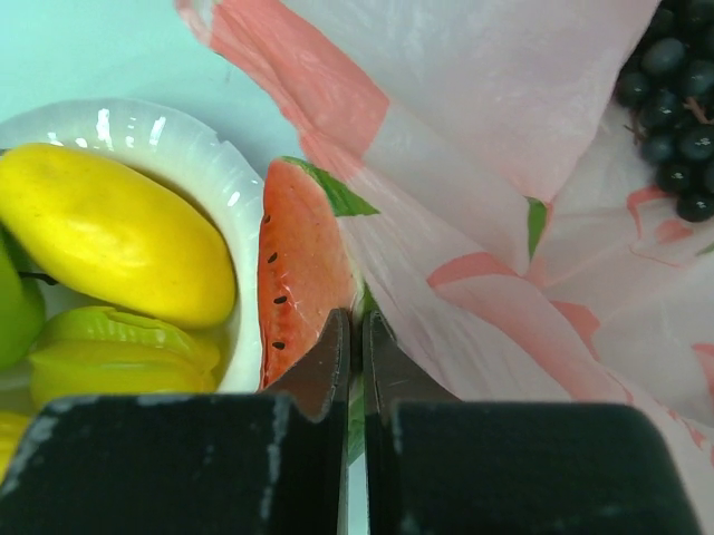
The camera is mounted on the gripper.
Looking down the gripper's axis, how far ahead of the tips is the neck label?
No neck label visible.
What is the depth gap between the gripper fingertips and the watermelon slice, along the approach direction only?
0.018 metres.
